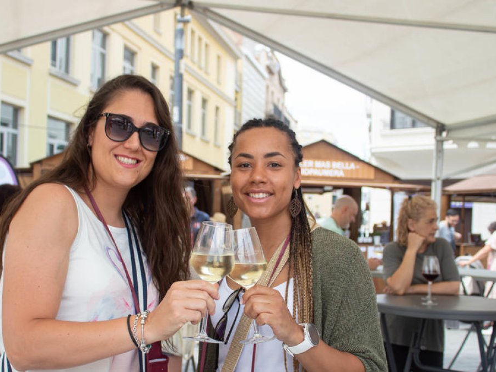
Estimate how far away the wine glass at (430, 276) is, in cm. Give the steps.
Opposite edges: (431, 255), (431, 305)
Real span ≈ 34.7 cm
Apparent span = 305 − 255 = 50 px
Focal length ≈ 520 px
Depth = focal length × real span ÷ apparent span = 520 × 34.7 ÷ 50 = 360.9 cm
